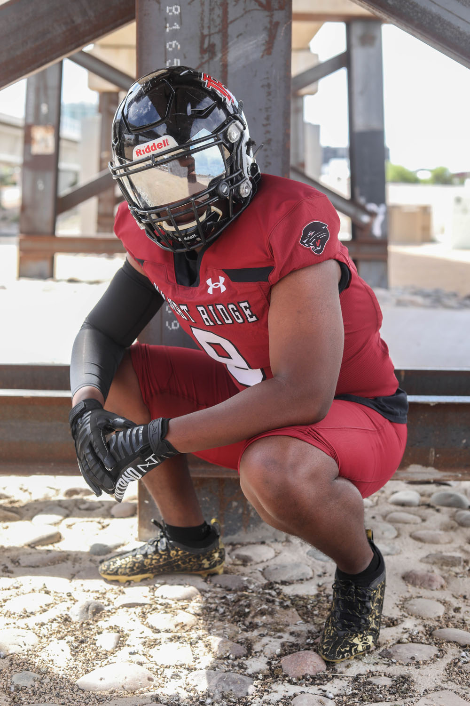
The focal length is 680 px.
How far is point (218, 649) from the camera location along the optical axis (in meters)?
1.85

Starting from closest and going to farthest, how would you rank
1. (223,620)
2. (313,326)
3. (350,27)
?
(313,326) < (223,620) < (350,27)

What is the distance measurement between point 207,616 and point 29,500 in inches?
47.6

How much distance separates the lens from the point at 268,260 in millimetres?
1710

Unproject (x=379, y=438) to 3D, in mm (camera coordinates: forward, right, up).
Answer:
(1867, 400, -237)

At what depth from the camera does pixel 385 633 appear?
1.95m

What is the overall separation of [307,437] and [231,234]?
1.85 feet

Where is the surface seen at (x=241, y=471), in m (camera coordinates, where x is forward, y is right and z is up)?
(1.77, 0.02, -0.31)

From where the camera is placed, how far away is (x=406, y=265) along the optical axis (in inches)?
580

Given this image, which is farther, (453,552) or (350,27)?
(350,27)

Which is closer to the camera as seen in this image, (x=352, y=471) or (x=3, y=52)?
(x=352, y=471)

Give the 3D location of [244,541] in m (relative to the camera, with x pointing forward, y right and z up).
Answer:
(2.57, 0.03, -0.72)

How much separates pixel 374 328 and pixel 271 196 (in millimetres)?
486

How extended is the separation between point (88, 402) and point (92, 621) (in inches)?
25.7

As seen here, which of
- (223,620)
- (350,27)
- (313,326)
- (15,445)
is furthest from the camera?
(350,27)

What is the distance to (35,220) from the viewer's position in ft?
25.5

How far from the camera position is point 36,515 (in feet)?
9.04

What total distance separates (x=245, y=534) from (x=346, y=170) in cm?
4140

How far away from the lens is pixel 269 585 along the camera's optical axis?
2227 millimetres

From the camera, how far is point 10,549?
7.98ft

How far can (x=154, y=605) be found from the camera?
2.10 m

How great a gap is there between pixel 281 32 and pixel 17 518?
82.1 inches

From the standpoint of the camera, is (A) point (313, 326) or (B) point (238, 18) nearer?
(A) point (313, 326)
